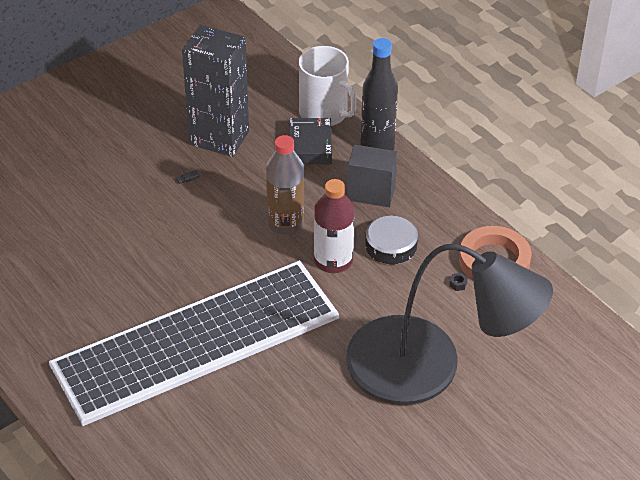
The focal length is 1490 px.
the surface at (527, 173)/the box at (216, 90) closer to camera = box at (216, 90)
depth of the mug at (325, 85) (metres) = 2.57
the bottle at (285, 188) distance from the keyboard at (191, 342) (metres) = 0.30
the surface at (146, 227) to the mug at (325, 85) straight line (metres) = 0.40
